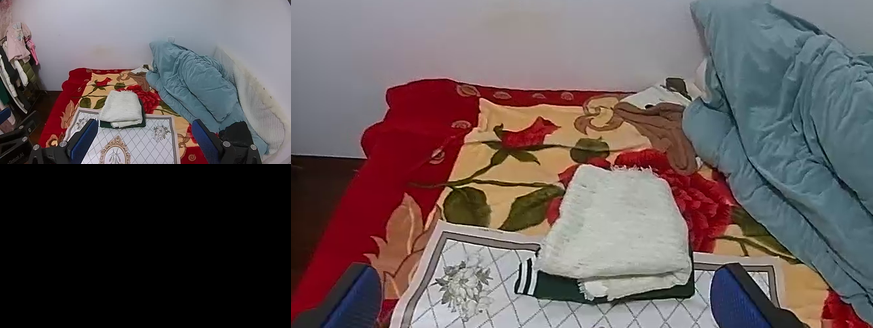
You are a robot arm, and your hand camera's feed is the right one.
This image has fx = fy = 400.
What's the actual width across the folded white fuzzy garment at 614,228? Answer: Approximately 28.2 centimeters.
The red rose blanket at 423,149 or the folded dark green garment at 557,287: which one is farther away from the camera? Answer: The red rose blanket.
